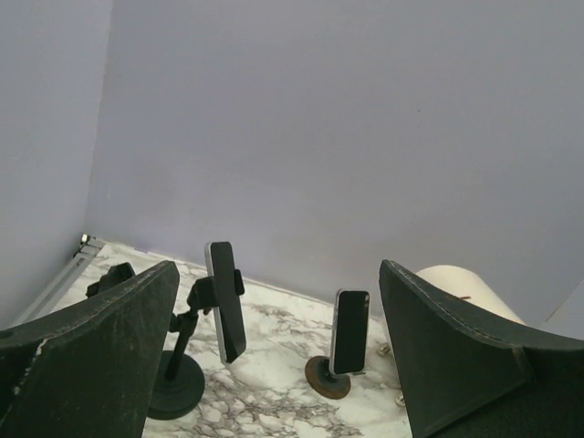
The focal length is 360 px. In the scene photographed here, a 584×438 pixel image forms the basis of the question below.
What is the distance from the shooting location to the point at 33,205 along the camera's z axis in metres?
0.538

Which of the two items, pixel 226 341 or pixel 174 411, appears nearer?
pixel 226 341

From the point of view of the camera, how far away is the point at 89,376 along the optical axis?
8.5 cm

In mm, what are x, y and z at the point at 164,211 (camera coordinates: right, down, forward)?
(-284, -27, 777)

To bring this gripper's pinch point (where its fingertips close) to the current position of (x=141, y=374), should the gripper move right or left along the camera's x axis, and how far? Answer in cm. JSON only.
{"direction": "left", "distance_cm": 4.2}

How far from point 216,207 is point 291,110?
0.856 ft

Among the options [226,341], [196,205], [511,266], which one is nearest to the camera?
[226,341]

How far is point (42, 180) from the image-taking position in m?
0.542

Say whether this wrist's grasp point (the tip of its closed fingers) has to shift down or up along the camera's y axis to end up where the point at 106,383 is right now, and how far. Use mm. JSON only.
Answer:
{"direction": "down", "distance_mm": 23}

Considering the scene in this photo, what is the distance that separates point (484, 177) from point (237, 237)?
1.831 feet

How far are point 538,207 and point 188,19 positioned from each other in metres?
0.827

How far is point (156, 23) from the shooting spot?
24.10 inches

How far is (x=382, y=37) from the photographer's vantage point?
63.5 centimetres

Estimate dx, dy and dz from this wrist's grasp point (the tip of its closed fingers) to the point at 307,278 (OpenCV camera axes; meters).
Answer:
(0.038, 0.116, 0.726)

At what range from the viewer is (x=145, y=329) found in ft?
0.378

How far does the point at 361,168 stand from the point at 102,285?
21.14 inches

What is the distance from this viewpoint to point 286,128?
0.703 meters

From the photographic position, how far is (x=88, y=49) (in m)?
0.559

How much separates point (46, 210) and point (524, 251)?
1.011 metres

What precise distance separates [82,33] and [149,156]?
0.243m

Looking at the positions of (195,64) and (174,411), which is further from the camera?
(195,64)

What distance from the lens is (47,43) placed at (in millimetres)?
453

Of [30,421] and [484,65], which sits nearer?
[30,421]

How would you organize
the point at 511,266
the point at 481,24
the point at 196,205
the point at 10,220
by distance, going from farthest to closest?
the point at 511,266 > the point at 196,205 > the point at 481,24 > the point at 10,220

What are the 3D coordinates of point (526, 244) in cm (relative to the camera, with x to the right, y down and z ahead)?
(55.8, 5.0, 85.2)

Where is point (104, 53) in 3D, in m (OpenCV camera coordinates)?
(-0.335, -0.299, 0.622)

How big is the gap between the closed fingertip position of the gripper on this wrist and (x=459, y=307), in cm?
7.5
